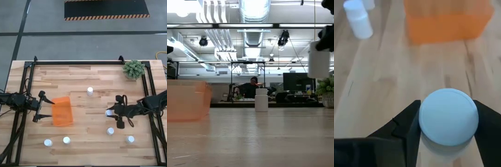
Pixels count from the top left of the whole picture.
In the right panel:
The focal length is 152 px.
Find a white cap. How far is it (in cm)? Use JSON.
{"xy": [449, 115], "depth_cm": 8.9}
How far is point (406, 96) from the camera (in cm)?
25.9
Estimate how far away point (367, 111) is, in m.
0.239
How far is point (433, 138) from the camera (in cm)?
8.3
